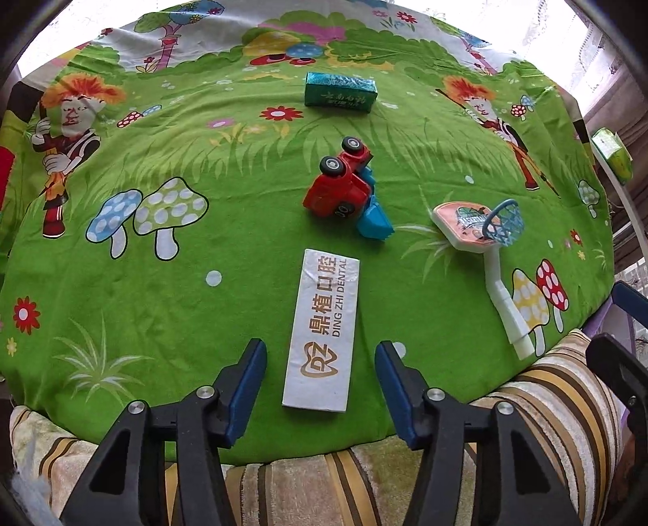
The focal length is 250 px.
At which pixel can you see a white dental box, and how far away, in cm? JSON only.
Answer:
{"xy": [319, 328], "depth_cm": 11.6}

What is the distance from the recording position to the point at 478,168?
0.203m

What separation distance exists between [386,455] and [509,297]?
0.131 meters

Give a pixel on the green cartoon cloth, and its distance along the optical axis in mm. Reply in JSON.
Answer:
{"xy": [161, 304], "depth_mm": 124}

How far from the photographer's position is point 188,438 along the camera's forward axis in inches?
2.08

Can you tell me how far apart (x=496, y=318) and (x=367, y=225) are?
115 millimetres

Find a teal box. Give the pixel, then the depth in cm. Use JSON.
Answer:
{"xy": [340, 94], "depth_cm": 19.3}

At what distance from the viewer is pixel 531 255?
0.171 m

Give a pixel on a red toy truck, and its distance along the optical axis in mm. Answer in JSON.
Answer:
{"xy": [344, 186], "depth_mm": 133}

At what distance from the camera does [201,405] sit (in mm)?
67

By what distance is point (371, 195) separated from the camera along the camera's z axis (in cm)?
14.8

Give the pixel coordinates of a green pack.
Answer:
(611, 153)

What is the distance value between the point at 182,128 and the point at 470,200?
27.8 cm

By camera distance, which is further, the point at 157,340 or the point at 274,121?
the point at 274,121

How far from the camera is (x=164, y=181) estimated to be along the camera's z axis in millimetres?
154

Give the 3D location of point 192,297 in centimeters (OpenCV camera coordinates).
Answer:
(-7.2, 1.0, 12.9)

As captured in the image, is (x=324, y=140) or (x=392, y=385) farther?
(x=324, y=140)

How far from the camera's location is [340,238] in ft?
0.502

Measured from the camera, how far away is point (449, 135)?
22.0 centimetres

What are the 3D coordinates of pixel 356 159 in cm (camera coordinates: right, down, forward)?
(2.2, -7.3, 13.8)

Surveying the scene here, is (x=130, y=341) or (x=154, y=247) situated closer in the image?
(x=130, y=341)

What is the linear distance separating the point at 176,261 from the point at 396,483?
167mm
